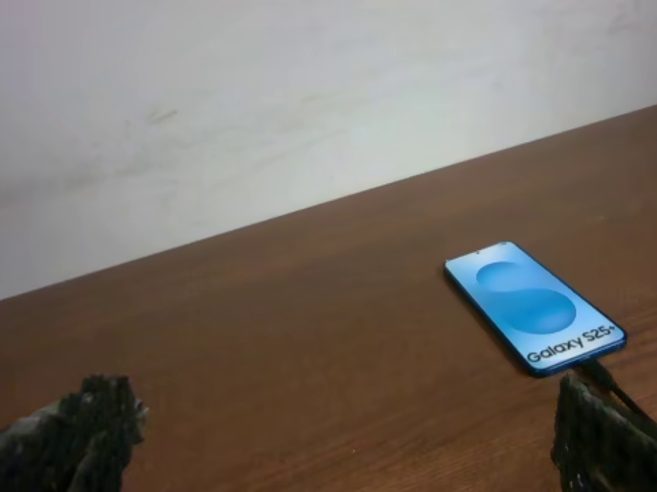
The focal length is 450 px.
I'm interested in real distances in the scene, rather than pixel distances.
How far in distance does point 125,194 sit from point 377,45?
0.379 metres

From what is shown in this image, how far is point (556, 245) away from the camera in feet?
1.401

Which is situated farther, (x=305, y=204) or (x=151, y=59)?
(x=305, y=204)

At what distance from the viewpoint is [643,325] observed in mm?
313

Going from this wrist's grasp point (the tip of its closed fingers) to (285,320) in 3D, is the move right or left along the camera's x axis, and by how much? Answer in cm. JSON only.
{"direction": "left", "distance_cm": 4.5}

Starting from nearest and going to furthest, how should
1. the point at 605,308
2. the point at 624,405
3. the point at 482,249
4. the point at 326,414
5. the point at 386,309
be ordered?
the point at 624,405 → the point at 326,414 → the point at 605,308 → the point at 386,309 → the point at 482,249

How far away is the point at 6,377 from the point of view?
451 millimetres

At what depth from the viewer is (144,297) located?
1.736 feet

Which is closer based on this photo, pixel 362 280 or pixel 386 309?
pixel 386 309

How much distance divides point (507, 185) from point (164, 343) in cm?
44.6

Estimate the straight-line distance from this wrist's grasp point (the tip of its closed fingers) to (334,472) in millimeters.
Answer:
211

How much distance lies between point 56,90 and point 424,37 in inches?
17.89

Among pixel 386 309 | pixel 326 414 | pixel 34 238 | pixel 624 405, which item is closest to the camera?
pixel 624 405

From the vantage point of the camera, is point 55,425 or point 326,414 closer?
point 55,425

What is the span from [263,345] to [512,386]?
21.2 cm

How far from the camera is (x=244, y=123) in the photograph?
581 millimetres

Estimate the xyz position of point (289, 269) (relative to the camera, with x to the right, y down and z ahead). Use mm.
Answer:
(-43, 27, 505)

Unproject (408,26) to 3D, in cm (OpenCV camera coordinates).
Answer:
(10.4, -28.6, 57.2)

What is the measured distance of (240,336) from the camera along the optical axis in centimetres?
42.0

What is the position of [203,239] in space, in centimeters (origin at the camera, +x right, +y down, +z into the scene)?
(-17.4, -0.8, 63.3)

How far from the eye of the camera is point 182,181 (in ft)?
1.957

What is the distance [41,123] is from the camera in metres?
0.538

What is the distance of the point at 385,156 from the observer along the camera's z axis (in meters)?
0.638

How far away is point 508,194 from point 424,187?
0.117m

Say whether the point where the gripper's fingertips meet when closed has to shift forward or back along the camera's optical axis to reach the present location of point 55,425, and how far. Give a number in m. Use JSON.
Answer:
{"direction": "back", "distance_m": 0.021}

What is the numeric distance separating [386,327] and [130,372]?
236mm

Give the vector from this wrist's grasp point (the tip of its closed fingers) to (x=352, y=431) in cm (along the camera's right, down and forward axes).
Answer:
(1.2, 9.2, 20.4)
